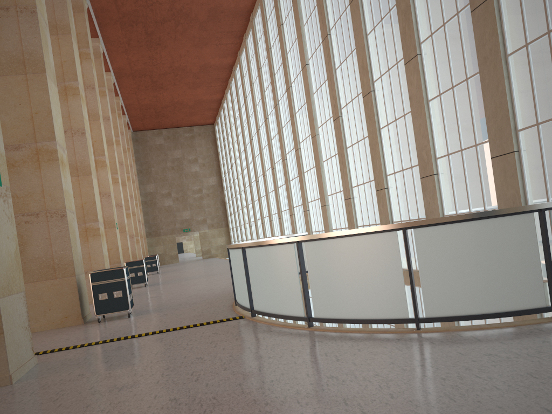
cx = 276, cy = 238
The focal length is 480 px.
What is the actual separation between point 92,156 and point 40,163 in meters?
8.02

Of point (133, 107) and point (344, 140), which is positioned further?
point (133, 107)

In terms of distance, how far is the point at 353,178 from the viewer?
20034 millimetres

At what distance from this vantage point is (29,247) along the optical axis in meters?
14.2

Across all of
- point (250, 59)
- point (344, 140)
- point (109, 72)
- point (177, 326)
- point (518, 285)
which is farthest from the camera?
point (109, 72)

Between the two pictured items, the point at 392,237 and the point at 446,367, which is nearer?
the point at 446,367

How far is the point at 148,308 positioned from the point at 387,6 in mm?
12633

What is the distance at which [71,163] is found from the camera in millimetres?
20715

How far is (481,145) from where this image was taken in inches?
468

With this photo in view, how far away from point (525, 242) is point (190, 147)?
5812 centimetres

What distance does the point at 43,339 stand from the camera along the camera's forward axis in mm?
12534

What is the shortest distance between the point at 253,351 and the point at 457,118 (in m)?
8.63

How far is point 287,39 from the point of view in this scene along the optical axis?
2648cm

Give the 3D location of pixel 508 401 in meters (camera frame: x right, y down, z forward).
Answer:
(2.19, 1.54, 4.50)

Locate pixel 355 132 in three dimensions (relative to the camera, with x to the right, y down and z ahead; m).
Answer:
(3.20, -4.25, 19.22)

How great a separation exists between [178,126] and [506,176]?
2156 inches

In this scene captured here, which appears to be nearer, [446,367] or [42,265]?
[446,367]

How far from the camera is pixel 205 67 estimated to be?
42005mm

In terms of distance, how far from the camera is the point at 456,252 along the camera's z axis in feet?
24.3

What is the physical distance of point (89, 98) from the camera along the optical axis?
2716cm

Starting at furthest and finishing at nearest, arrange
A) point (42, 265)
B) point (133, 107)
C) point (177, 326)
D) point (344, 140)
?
point (133, 107), point (344, 140), point (42, 265), point (177, 326)

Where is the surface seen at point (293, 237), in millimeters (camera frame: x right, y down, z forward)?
(334, -5, 9103)

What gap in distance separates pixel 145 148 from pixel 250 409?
59.6m
